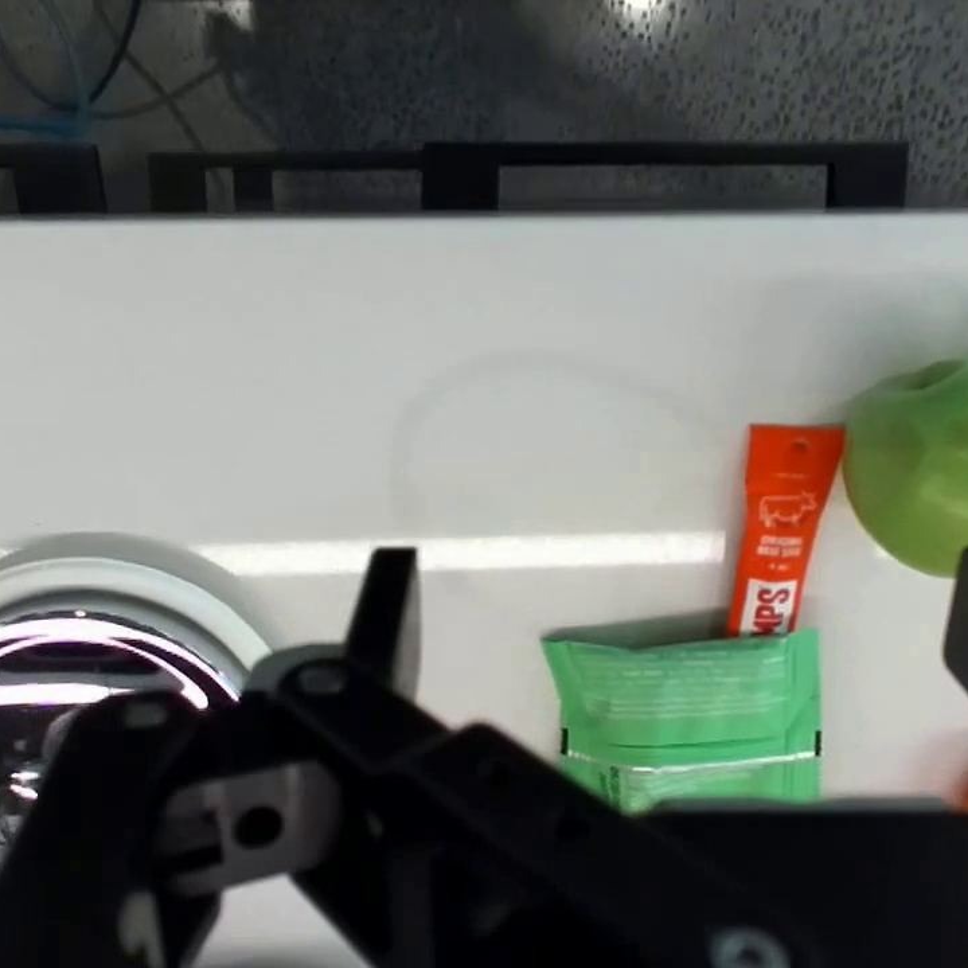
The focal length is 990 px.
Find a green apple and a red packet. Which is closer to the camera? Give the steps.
Green apple: at (964, 459), depth ≈ 29.4 cm
Red packet: at (791, 452), depth ≈ 34.9 cm
Comparison: 29.4 < 34.9
Closer to the camera: green apple
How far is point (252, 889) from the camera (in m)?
0.402
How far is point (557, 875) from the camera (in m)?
0.078
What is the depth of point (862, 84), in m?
1.125
